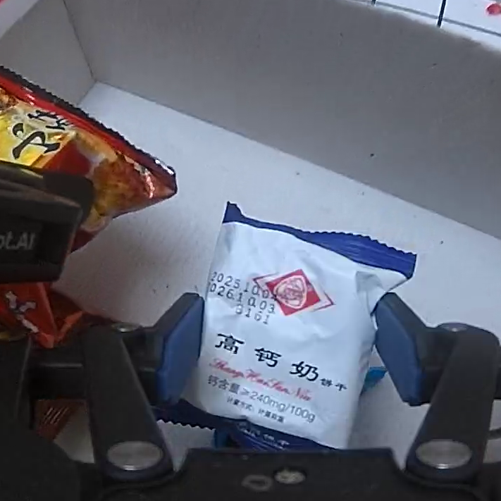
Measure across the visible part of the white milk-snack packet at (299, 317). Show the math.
Actual size: about 5.7 cm
Opposite edges: (271, 431), (321, 232)
Apparent size = sqrt((321 - 271)^2 + (431 - 232)^2) = 205 px
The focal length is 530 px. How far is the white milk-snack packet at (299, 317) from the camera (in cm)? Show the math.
Distance = focal length * actual size / apparent size = 530 * 5.7 / 205 = 14.7 cm
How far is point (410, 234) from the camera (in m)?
0.26
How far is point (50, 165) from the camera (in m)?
0.16
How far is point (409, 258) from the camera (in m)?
0.15
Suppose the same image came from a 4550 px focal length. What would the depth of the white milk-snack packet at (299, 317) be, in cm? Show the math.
Distance = focal length * actual size / apparent size = 4550 * 5.7 / 205 = 126.5 cm
